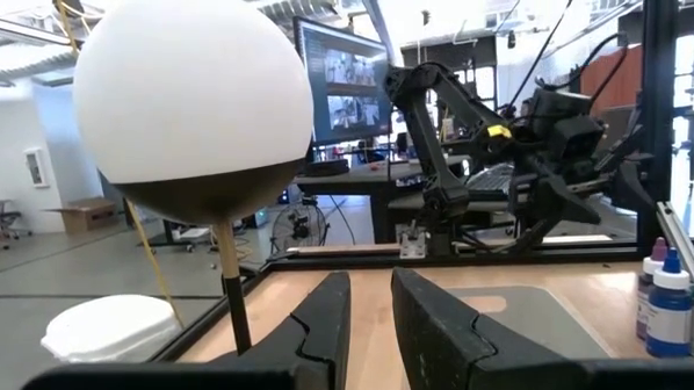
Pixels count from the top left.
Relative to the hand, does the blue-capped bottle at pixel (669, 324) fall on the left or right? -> right
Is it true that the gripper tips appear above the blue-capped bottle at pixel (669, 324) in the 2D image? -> yes
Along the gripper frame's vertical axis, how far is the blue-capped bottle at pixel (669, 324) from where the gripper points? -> down 0.178 metres
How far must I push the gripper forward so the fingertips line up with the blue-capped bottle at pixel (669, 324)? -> 0.219 metres
